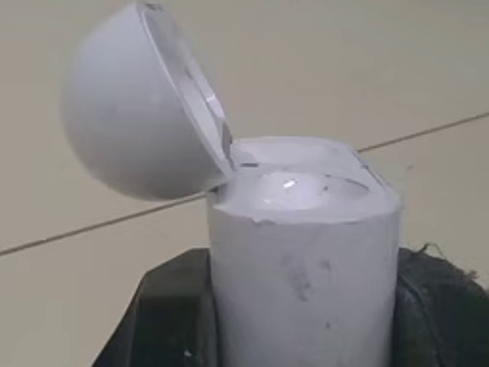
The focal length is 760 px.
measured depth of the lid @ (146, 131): 7.5cm.
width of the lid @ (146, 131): 1.6cm.
